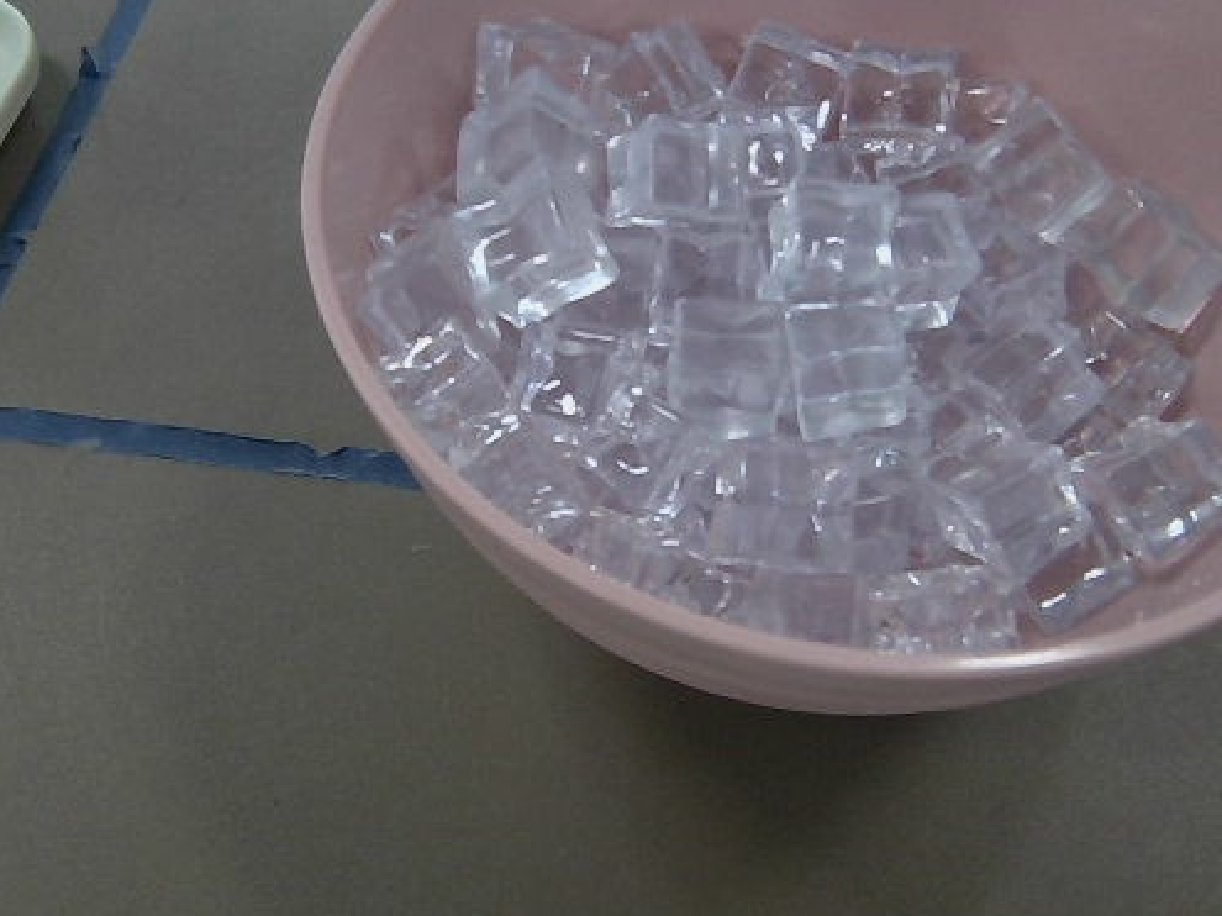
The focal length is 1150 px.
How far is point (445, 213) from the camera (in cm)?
23.6
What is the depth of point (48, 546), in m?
0.27
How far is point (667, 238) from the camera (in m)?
0.24
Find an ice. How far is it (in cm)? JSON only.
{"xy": [845, 346], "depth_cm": 22.3}
